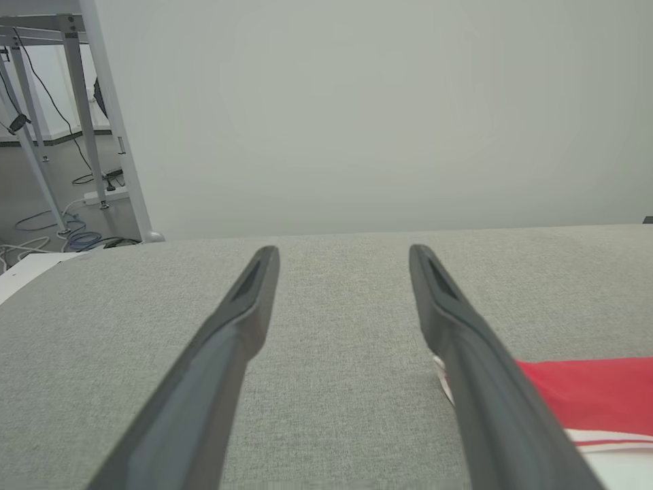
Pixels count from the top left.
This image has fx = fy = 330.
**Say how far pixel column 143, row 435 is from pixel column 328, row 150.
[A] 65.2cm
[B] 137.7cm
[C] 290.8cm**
A

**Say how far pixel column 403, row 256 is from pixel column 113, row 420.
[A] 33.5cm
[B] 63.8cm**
A

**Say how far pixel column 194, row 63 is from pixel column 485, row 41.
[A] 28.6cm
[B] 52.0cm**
B

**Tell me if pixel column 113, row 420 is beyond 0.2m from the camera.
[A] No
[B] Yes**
B

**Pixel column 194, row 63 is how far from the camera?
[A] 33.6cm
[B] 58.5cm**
B

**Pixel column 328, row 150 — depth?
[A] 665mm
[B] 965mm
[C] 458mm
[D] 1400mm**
A

